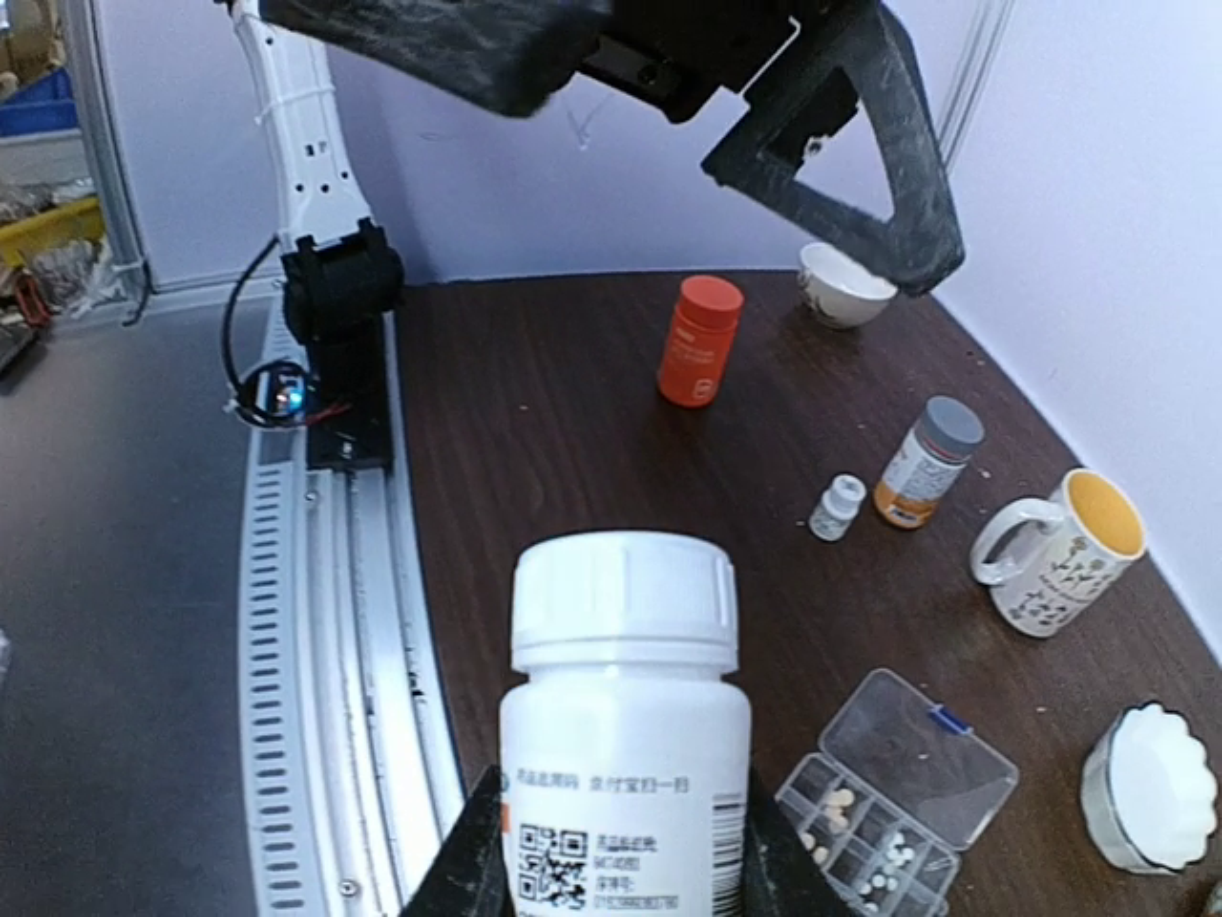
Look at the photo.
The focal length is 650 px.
- the cap seen at [600, 597] camera distance: 7 cm
- the cap seen at [600, 597] estimated length: 3 cm
- depth to the small bowl seen at [846, 297]: 65 cm
- range the cap seen at [600, 597] to the small bowl seen at [846, 297]: 65 cm
